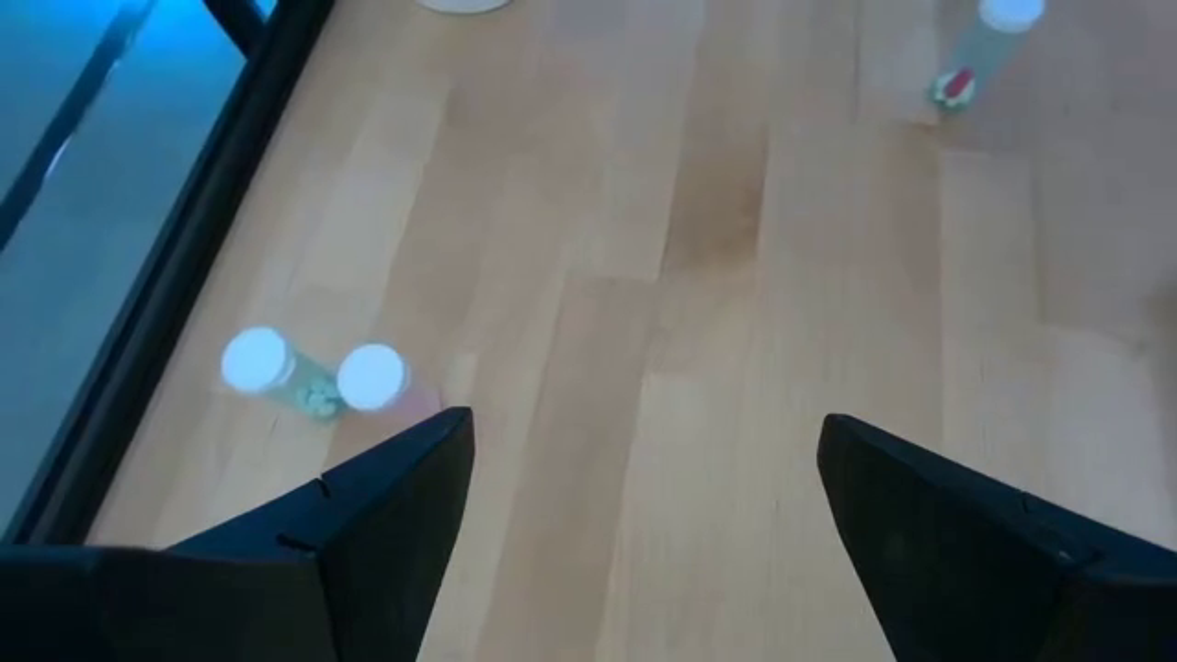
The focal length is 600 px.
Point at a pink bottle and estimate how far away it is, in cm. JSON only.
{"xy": [381, 392], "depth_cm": 23.0}
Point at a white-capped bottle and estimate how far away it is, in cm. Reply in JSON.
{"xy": [267, 368], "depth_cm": 23.6}
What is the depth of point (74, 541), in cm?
27.3
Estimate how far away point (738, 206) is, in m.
0.32
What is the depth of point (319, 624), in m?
0.06
